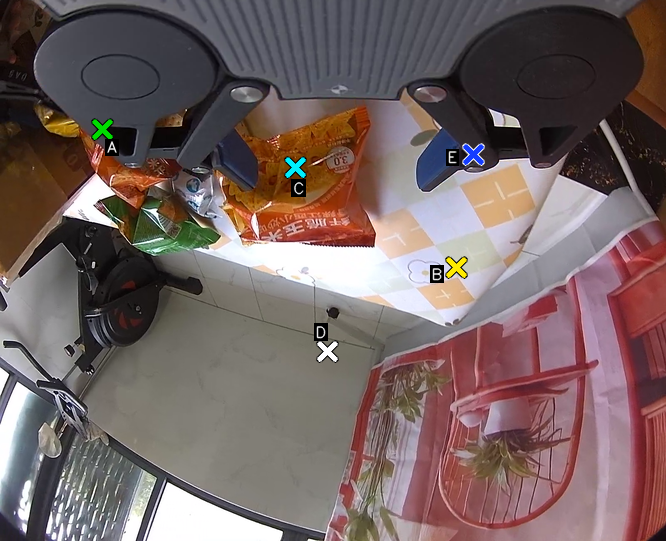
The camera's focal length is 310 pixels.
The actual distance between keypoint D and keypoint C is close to 1.439 meters.
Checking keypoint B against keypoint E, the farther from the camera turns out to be keypoint B.
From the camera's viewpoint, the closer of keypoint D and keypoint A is keypoint A.
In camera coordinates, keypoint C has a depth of 0.205 meters.
